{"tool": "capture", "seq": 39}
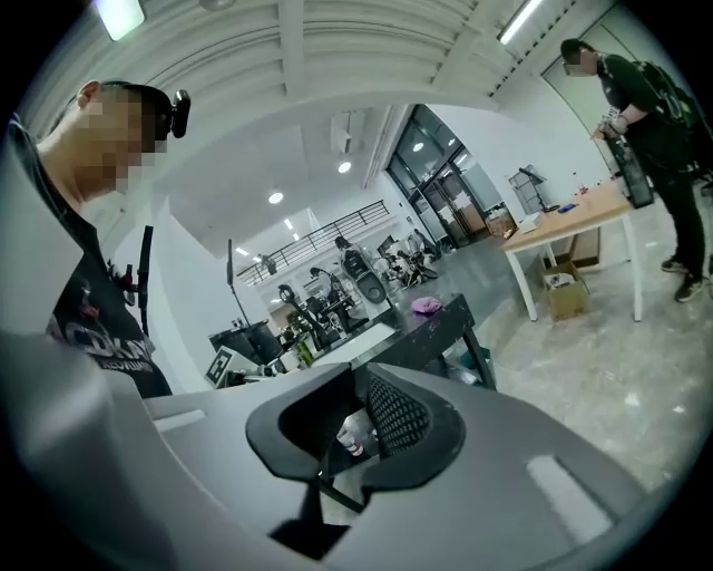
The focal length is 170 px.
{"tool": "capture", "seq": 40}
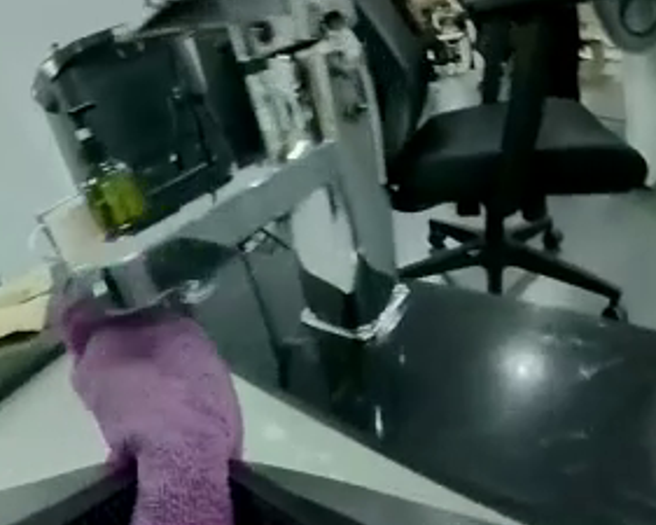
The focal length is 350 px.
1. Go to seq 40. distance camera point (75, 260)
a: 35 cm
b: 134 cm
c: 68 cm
a
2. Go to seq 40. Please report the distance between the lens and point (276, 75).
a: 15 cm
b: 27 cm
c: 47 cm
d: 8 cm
a
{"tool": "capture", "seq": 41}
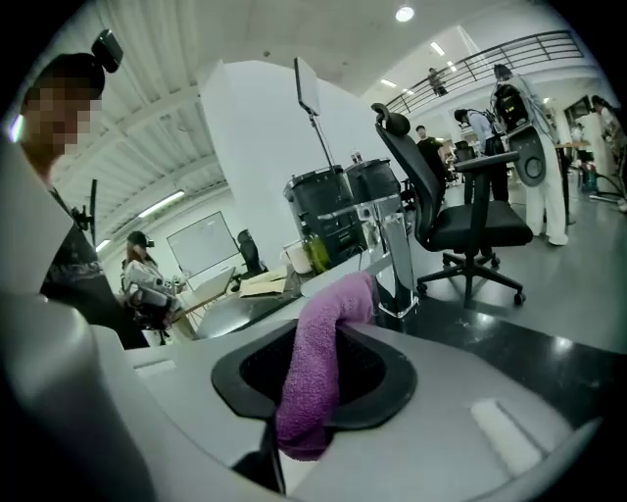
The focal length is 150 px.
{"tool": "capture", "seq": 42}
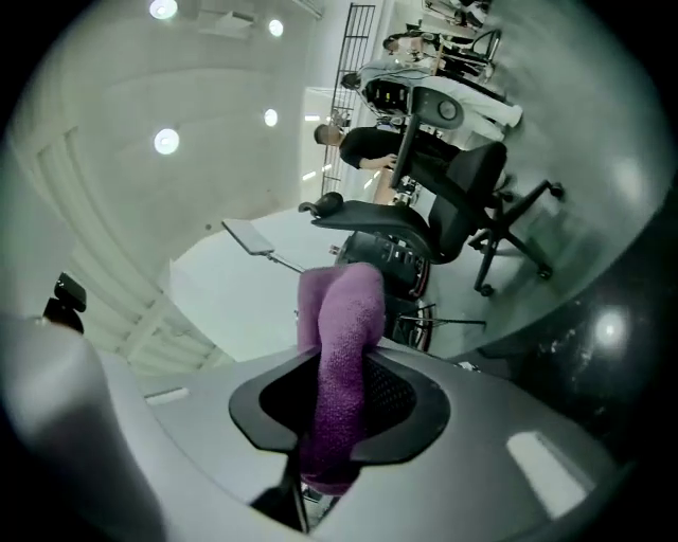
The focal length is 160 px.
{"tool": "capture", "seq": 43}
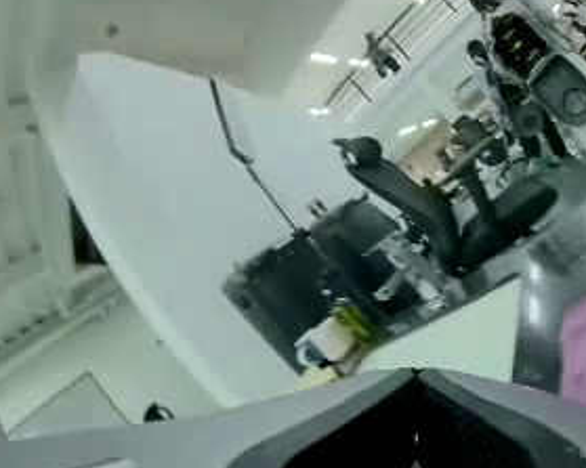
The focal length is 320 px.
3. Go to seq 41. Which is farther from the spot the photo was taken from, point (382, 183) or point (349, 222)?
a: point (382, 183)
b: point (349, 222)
a
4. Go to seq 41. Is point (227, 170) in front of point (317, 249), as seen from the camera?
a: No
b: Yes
a
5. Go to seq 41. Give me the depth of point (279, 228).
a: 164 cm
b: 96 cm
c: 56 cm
b
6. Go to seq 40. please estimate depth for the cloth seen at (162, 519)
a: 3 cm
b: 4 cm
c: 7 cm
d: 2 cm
c
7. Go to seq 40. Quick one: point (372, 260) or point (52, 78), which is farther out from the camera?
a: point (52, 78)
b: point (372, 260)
a
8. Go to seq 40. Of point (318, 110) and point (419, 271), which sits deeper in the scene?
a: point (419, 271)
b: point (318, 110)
a
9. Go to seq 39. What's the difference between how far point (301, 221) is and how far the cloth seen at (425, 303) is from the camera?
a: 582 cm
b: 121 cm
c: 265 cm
a
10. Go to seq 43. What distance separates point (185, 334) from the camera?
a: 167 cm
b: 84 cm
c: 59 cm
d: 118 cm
d
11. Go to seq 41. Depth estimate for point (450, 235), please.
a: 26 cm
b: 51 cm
b
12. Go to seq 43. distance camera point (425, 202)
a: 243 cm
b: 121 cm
b
